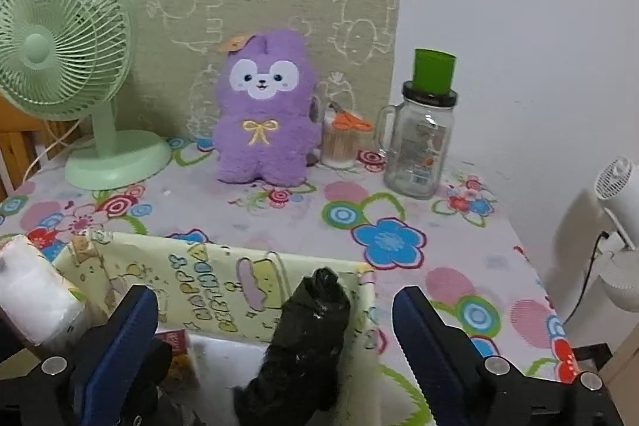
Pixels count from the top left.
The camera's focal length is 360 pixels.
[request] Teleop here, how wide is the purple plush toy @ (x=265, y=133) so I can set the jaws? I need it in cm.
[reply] 11.9 cm
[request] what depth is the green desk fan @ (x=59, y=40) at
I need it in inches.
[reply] 12.5 in
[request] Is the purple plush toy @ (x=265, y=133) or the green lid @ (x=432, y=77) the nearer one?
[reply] The green lid
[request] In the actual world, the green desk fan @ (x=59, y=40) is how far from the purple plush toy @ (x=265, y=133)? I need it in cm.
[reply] 27.2 cm
